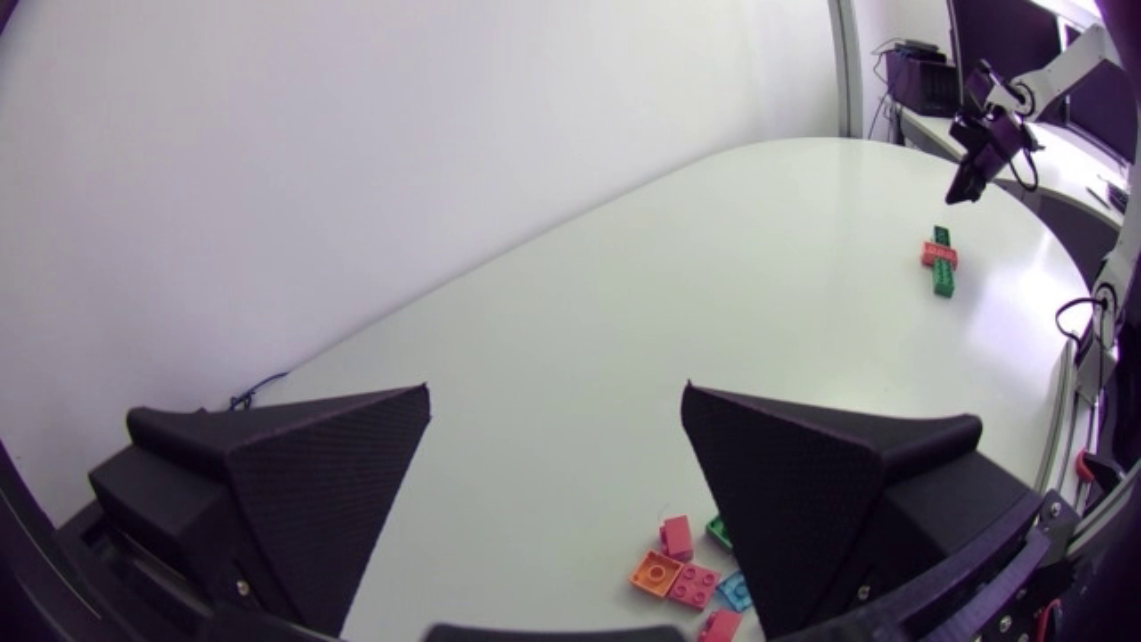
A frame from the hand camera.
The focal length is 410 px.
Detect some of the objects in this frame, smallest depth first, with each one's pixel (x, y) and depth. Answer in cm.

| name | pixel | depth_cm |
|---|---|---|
| blue toy brick | [733, 587] | 22.2 |
| pink toy brick | [694, 585] | 23.1 |
| orange toy brick | [656, 573] | 25.2 |
| pink toy brick | [674, 534] | 26.2 |

